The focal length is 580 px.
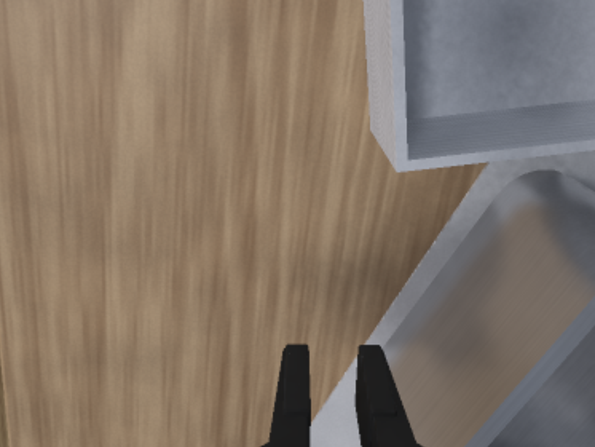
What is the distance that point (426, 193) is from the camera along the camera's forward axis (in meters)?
0.193

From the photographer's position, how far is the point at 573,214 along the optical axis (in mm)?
159

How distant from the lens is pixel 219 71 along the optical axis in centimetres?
17.3

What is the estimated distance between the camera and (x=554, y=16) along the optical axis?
16.7cm

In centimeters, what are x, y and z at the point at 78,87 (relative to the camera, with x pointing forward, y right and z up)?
(17.4, -6.6, 4.1)

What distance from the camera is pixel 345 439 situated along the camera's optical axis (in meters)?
0.233

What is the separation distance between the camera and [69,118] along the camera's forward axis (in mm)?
177

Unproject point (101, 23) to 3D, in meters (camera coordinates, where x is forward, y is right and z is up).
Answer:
(0.166, -0.057, 0.058)

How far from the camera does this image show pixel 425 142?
0.155 meters

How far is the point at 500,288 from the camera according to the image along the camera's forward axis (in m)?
0.168

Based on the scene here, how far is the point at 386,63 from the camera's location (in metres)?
0.140

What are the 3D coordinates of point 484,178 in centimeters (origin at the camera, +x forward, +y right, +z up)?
(19.0, 6.2, 1.5)
